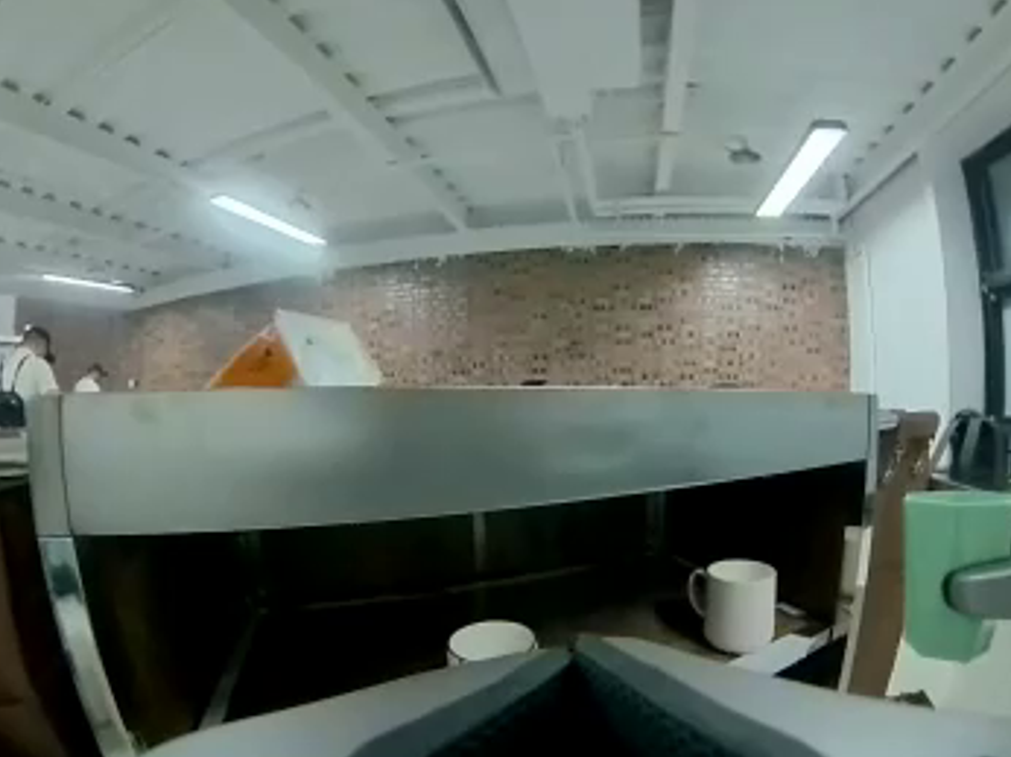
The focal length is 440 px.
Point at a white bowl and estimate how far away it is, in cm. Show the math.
Pixel: (489, 641)
Edges: (448, 647), (532, 633)
Apparent span = √((532 - 448)² + (647 - 633)²) = 85 px
Actual span ≈ 7.4 cm
Distance = focal length × actual span / apparent span = 440 × 7.4 / 85 = 38.3 cm
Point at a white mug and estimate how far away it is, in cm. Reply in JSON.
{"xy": [737, 603], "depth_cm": 46.6}
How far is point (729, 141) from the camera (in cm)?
231.5
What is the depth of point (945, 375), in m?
2.164
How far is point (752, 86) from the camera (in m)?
2.047
